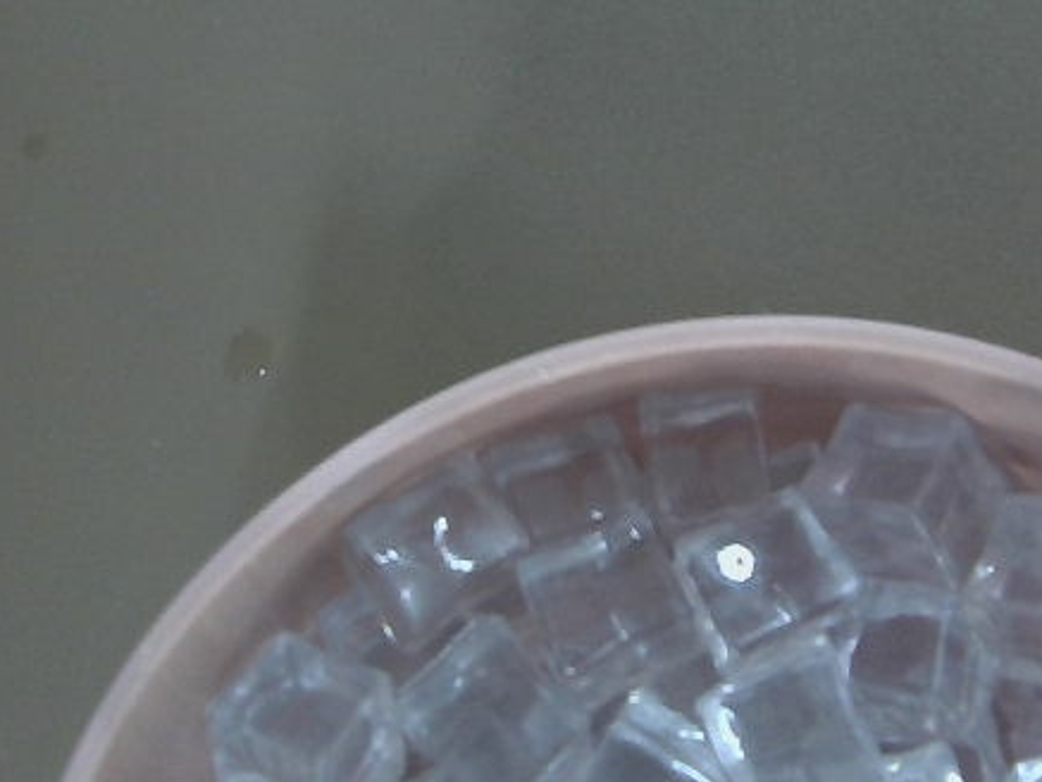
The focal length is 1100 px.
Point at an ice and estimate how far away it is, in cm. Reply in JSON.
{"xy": [304, 730], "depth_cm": 17.3}
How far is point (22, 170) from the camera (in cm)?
24.3
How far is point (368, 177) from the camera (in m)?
0.242
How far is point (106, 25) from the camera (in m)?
0.243
